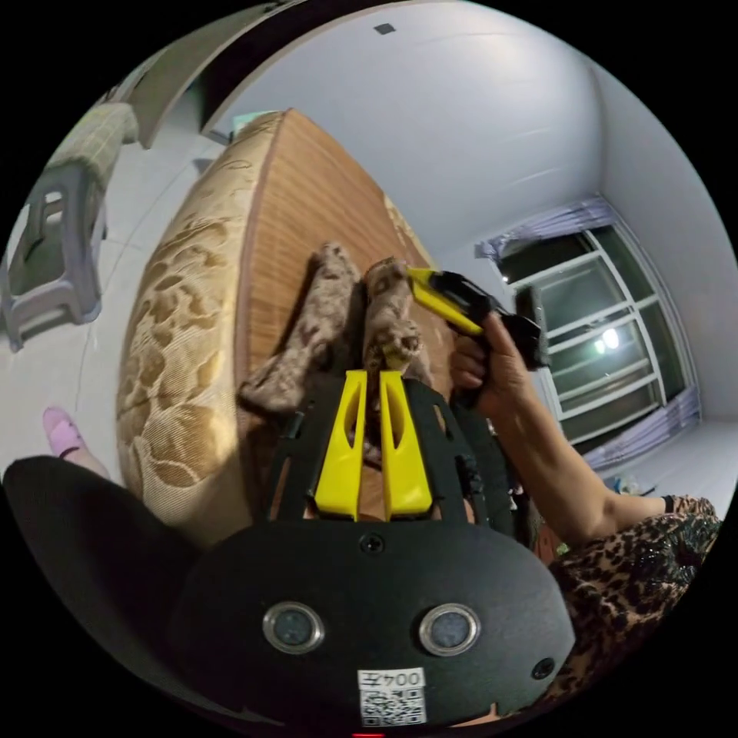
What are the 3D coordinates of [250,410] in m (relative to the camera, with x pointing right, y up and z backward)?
(-0.113, -0.031, -0.182)

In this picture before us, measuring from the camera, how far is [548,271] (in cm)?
199.7

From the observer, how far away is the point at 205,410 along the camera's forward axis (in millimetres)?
149

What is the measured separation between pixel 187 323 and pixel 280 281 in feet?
0.47

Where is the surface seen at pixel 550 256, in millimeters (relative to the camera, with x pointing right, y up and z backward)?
(2326, 1573, -1998)

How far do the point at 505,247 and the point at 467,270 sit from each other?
649 millimetres

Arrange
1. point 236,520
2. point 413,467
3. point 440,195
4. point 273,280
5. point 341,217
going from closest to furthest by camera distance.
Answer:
point 413,467, point 236,520, point 273,280, point 341,217, point 440,195

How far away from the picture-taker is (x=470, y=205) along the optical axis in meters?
1.90

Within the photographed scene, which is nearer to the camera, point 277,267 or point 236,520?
point 236,520

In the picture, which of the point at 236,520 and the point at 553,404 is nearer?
the point at 236,520

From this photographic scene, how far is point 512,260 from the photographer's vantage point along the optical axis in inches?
90.98

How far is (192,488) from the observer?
118 mm

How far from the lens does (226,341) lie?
180 millimetres

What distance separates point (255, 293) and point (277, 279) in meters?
0.05

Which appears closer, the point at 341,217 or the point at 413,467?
the point at 413,467

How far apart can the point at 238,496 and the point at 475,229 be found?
3.25m

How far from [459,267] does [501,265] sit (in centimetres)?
59.4

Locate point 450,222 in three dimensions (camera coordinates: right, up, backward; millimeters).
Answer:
(936, 1863, -2143)

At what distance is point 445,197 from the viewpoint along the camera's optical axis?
179.3cm

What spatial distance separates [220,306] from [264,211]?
0.21 m

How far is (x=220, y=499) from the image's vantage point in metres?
0.13

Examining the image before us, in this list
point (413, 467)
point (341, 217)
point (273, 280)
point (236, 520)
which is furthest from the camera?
point (341, 217)

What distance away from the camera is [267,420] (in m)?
0.19
